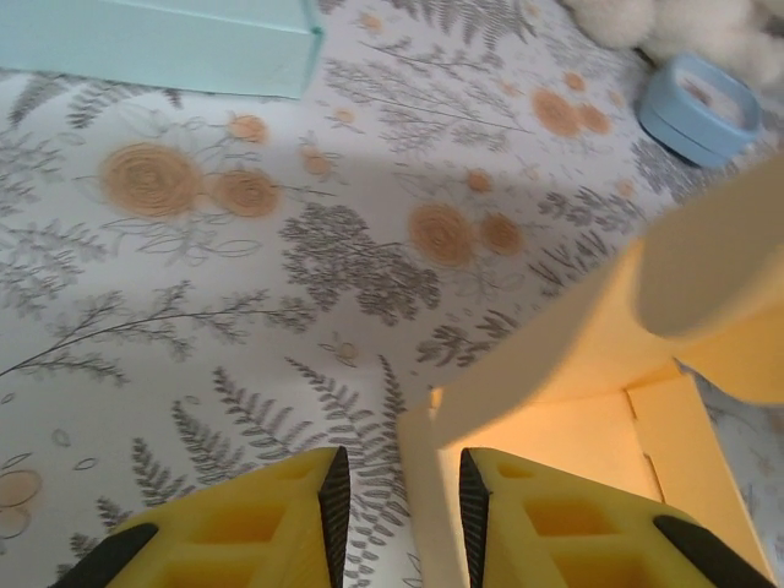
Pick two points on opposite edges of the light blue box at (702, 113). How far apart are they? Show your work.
True size ≈ 9.1 cm
Opposite edges: (652, 81), (747, 142)
Size in the image = √((747 - 652)² + (142 - 81)²) = 113 px
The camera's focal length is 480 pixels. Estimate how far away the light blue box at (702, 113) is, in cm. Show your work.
Distance = focal length × true size / size in the image = 480 × 9.1 / 113 = 38.7 cm
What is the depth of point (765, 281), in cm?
7.9
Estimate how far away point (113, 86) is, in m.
0.224
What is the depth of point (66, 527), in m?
0.154
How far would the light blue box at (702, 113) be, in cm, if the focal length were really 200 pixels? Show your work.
Distance = focal length × true size / size in the image = 200 × 9.1 / 113 = 16.1 cm
